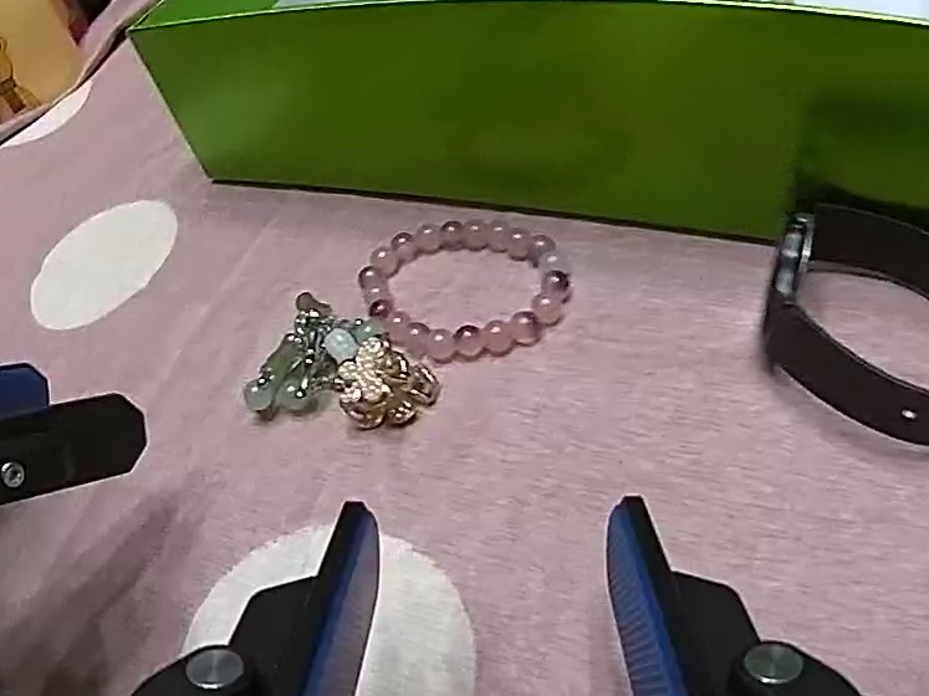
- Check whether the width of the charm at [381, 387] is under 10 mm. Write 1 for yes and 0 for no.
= 0
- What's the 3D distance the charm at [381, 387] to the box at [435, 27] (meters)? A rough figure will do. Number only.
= 0.09
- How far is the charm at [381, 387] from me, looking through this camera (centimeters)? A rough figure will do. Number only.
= 19
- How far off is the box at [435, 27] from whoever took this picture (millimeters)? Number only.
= 187
